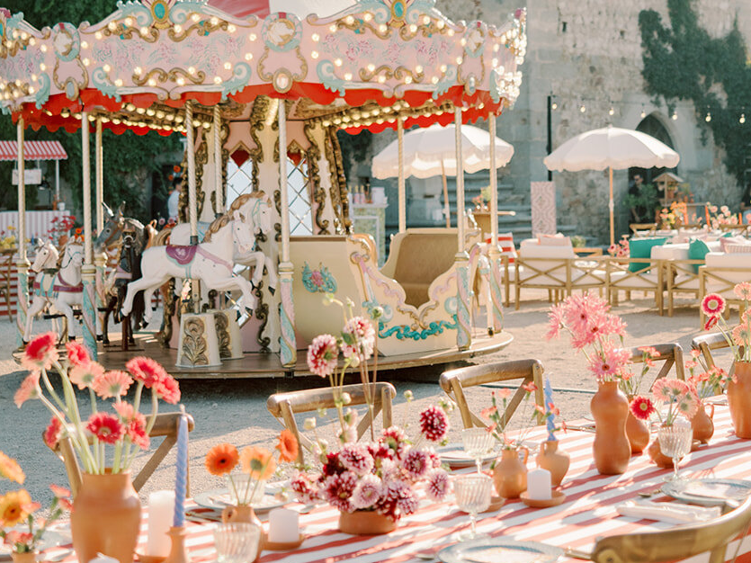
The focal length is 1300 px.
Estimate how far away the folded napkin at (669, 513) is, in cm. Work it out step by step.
Edges: (616, 507), (719, 516)
Real size ≈ 26.8 cm
Apparent size = √((719 − 616)² + (516 − 507)²) = 103 px
Depth = focal length × real size / apparent size = 1300 × 26.8 / 103 = 338.3 cm
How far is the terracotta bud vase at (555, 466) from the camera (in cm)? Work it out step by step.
Edges: (540, 443), (564, 478)
Real size ≈ 12.0 cm
Apparent size = √((564 − 540)² + (478 − 443)²) = 42 px
Depth = focal length × real size / apparent size = 1300 × 12.0 / 42 = 371.4 cm
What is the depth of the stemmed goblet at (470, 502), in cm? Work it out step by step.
Edges: (463, 475), (474, 538)
Real size ≈ 15.7 cm
Apparent size = √((474 − 463)² + (538 − 475)²) = 64 px
Depth = focal length × real size / apparent size = 1300 × 15.7 / 64 = 318.9 cm
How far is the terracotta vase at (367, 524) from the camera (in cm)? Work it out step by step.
Edges: (338, 522), (396, 522)
Real size ≈ 14.7 cm
Apparent size = 396 − 338 = 58 px
Depth = focal length × real size / apparent size = 1300 × 14.7 / 58 = 329.5 cm
